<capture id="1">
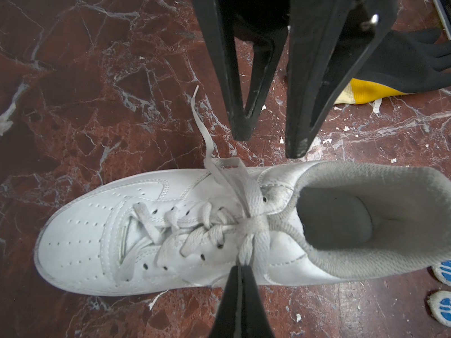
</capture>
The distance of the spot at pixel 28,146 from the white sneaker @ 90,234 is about 16 centimeters.
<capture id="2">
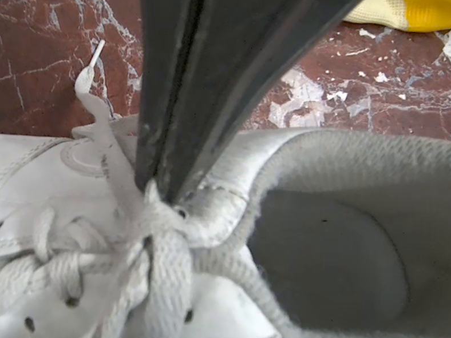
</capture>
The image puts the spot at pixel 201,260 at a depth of 9 centimeters.
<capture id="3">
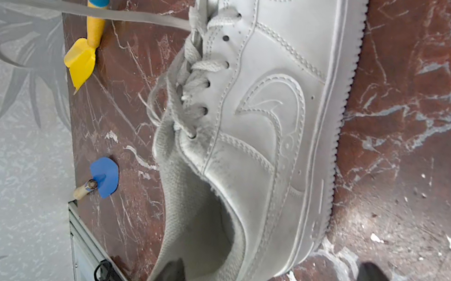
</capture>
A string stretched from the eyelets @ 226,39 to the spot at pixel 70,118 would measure 62 centimeters.
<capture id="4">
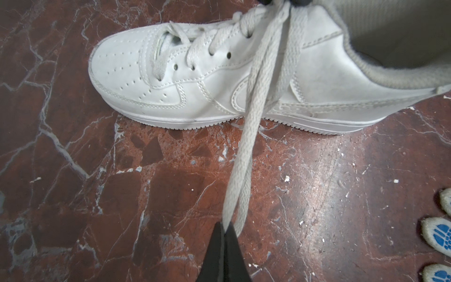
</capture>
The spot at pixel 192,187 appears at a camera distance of 17 centimeters.
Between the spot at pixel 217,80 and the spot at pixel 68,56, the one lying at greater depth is the spot at pixel 68,56.
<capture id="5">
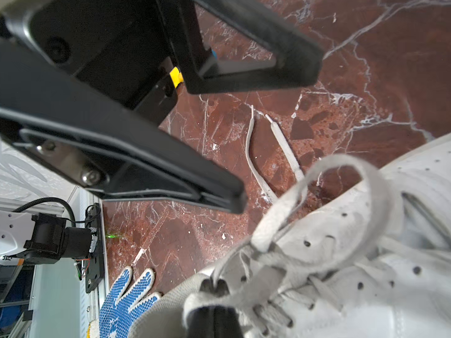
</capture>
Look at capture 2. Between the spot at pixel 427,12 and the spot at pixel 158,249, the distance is 26 centimeters.
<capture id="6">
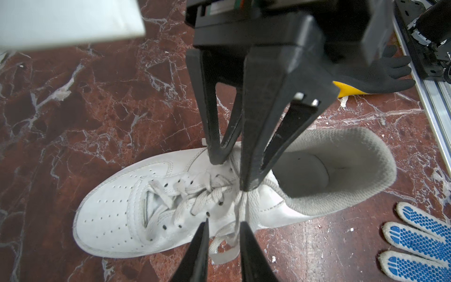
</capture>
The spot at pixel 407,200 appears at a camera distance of 23 centimeters.
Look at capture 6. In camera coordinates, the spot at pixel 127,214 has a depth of 14 centimeters.
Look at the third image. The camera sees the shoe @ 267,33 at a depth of 17 centimeters.
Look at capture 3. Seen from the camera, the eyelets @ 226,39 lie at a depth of 17 centimeters.
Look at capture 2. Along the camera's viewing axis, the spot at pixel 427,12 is 28 centimeters out.
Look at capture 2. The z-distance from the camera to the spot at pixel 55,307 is 9 centimeters.
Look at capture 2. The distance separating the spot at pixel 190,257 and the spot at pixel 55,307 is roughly 4 centimeters.
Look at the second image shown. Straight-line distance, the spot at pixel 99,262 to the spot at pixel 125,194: 2 centimeters.
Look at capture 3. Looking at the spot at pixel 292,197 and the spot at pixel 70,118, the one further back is the spot at pixel 70,118.
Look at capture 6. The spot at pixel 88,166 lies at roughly 21 centimeters from the camera.
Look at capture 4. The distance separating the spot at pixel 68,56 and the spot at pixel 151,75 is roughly 17 centimeters.
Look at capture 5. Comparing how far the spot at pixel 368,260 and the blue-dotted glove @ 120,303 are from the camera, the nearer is the spot at pixel 368,260.
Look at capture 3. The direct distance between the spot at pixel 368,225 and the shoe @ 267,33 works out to 14 centimeters.
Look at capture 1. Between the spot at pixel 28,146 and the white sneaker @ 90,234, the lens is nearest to the white sneaker @ 90,234.
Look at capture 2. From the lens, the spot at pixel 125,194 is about 10 centimeters away.
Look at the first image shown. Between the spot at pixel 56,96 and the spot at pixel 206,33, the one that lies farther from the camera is the spot at pixel 56,96.
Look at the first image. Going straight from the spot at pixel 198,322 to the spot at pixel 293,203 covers 15 centimeters.
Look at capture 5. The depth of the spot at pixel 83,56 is 7 centimeters.
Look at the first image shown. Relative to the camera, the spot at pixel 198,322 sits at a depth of 18 centimeters.
